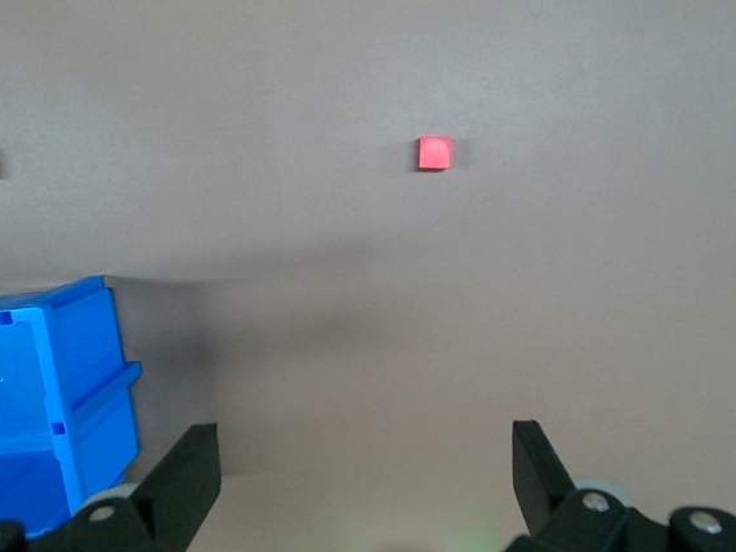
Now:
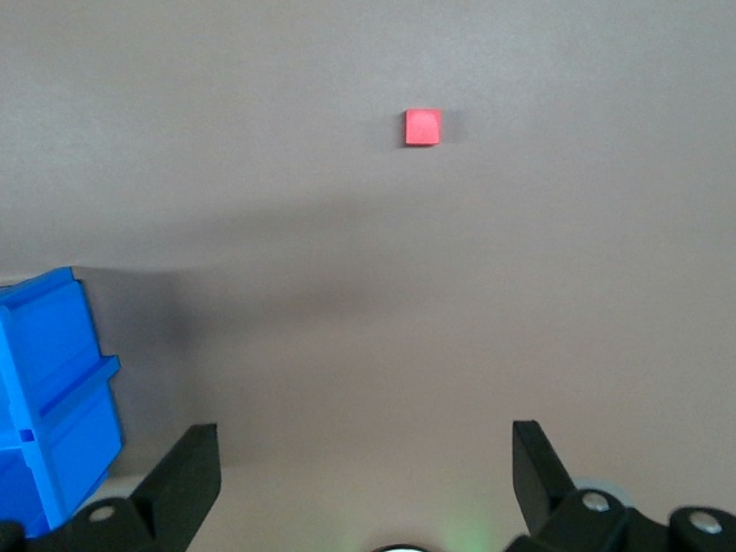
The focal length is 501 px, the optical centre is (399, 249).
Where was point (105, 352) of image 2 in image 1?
[128, 358]
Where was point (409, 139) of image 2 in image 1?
[422, 164]
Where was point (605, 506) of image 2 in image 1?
on the gripper
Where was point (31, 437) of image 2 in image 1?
[62, 430]
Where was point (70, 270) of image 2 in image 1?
[101, 278]
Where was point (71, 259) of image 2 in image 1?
[103, 269]
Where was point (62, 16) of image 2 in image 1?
[112, 47]
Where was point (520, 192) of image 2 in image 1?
[523, 215]
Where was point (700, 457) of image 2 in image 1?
[698, 477]
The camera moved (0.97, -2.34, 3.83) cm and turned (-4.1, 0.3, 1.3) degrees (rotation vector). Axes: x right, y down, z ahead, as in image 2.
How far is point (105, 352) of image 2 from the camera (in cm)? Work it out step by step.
Same point in image 1: (128, 358)
Lens distortion: small
Without the rotation = (128, 358) rotated by (4.1, -0.3, -1.3) degrees = (130, 327)
Parallax in x = 130 - 105 = 25 px
Pixels from centre = 130 - 399 = -269 px
Depth = (focal length × move right - pixels from centre × move ahead) / parallax = (501 × 0.97 - (-269) × 3.83) / 25 = (485.97 - (-1030.27)) / 25 = 1516.24 / 25 = 60.6 cm
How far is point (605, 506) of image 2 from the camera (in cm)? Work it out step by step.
Same point in image 1: it moves with the camera, so can't triangulate
Estimated depth ≈ 10.2 cm
